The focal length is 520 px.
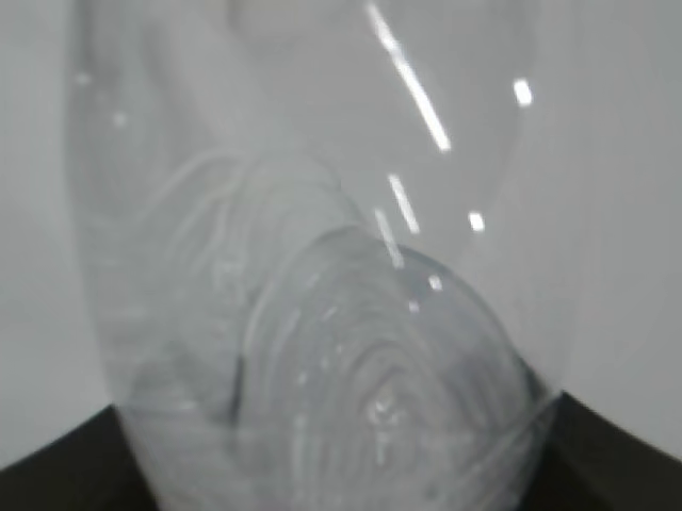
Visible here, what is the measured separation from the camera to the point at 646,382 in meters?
0.312

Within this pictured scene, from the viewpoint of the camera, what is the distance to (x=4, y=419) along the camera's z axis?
28.7cm

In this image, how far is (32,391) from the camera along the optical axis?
30.9 cm

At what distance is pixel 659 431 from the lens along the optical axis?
30.6 cm

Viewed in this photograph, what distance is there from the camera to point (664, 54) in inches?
12.99

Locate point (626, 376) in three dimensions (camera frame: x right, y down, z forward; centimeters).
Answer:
(16.9, 8.4, 31.5)

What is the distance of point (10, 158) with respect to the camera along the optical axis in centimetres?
34.2

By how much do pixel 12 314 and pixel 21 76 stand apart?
16.8 cm

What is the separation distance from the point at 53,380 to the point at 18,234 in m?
0.094

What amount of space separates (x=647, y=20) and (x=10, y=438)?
0.452 m

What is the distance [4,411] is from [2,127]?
18.1 centimetres

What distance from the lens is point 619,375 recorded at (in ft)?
1.036

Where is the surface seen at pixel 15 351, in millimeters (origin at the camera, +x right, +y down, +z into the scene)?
(-191, 67, 306)

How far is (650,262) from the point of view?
0.317 meters

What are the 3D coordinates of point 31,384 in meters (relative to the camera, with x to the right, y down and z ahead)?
(-0.183, 0.087, 0.310)

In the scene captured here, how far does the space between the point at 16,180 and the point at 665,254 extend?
0.408 meters

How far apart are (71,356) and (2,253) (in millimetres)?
77

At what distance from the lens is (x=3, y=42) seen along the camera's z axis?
0.364m
